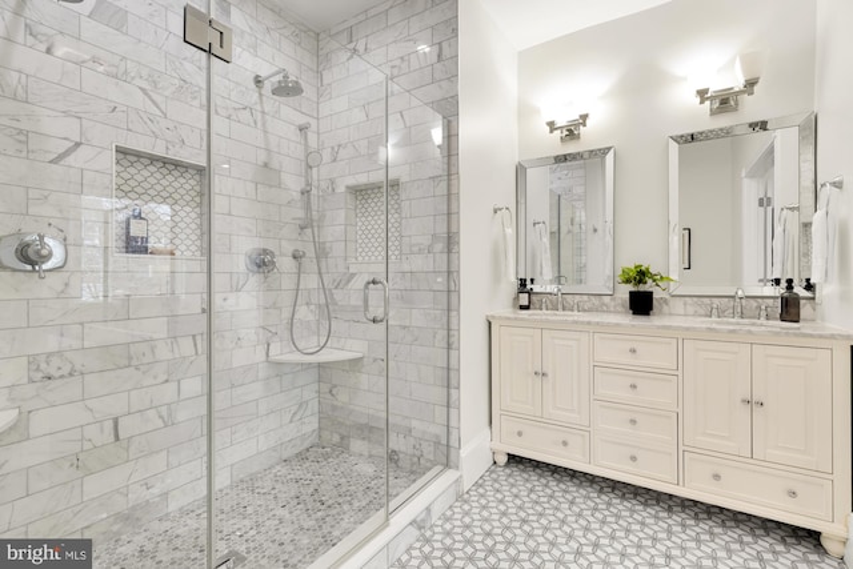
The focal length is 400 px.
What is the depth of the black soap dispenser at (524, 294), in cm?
279.5
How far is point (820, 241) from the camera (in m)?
1.83
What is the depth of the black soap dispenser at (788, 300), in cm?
203.1
